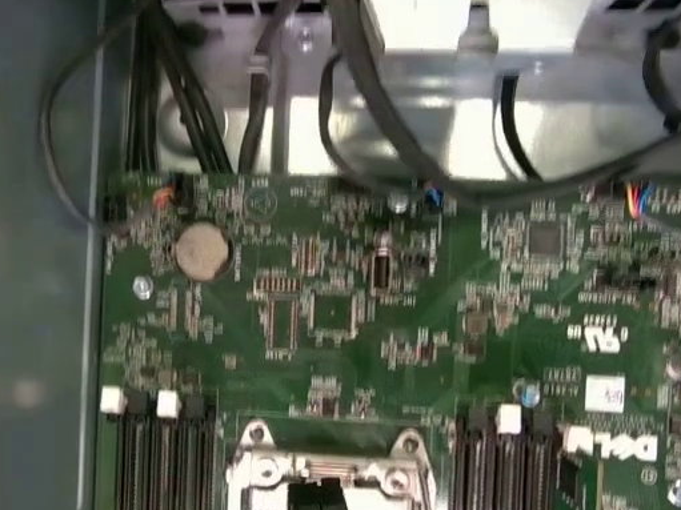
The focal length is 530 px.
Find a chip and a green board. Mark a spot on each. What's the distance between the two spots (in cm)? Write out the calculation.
Chip: pixel (545, 235), depth ≈ 18.6 cm
Green board: pixel (344, 316), depth ≈ 19.4 cm
Gap in the image plane ≈ 7.6 cm
Depth gap = 19.4 − 18.6 = 0.8 cm
Total distance = √(gap in the image plane² + depth gap²) = √(7.6² + 0.8²) = 7.6 cm
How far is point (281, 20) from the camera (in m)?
0.197
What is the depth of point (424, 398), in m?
0.190
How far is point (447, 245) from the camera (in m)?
0.190
